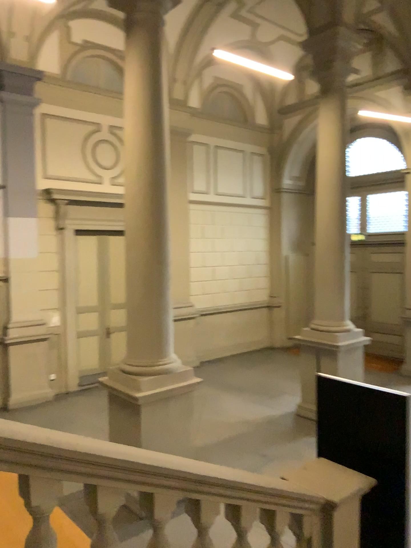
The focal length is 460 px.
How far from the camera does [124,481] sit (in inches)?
75.5

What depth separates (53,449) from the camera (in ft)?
5.57

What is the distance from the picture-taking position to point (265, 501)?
2.45 m

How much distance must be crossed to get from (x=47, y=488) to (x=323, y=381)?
235 centimetres

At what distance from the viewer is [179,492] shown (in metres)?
2.12

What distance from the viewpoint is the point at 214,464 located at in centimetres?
239

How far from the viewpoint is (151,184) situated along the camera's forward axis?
4.98m

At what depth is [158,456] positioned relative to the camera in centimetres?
205

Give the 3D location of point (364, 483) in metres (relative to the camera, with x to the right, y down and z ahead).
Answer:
(1.03, 1.38, 2.99)

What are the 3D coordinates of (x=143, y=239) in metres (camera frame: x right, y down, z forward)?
(-0.68, -0.35, 4.97)

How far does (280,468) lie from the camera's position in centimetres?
322

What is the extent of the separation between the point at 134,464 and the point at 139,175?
143 inches

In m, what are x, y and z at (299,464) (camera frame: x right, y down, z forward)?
(0.67, 1.37, 3.27)

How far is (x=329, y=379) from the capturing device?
11.4ft
